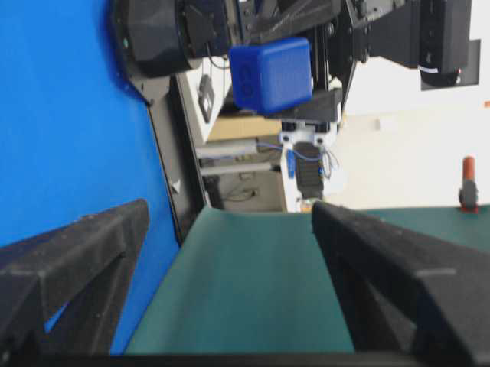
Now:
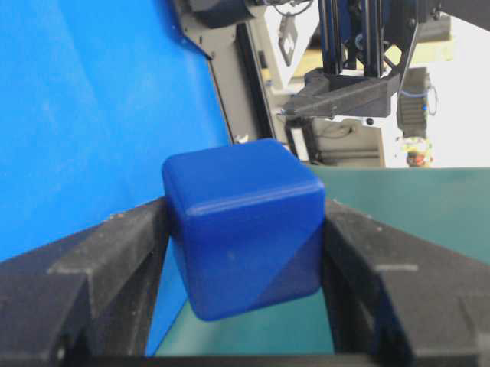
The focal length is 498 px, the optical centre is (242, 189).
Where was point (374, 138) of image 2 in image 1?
[276, 199]
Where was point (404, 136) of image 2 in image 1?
[303, 197]
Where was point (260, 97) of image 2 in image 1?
[189, 146]
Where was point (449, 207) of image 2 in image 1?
hidden
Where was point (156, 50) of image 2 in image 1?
[103, 94]
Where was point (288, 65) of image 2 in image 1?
[206, 123]
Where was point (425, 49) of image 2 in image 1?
hidden
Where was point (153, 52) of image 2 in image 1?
[101, 95]
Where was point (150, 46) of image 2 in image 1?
[98, 89]
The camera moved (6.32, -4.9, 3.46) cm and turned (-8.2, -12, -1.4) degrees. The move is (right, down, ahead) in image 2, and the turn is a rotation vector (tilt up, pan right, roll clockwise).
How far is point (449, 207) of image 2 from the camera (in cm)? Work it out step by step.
Match in image 1: hidden, so can't triangulate
Estimated depth: about 74.6 cm
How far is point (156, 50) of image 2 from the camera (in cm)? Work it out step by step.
Match in image 1: (103, 94)
Lens distortion: small
Without the rotation = (103, 94) rotated by (8.2, 12, 1.4) degrees = (211, 20)
Parallax in x = 211 - 156 = 55 px
Pixels from centre = 211 - 242 = -31 px
Depth = (focal length * move right - pixels from centre * move ahead) / parallax = (498 * 6.32 - (-31) * 3.46) / 55 = (3147.36 - (-107.26)) / 55 = 3254.62 / 55 = 59.2 cm
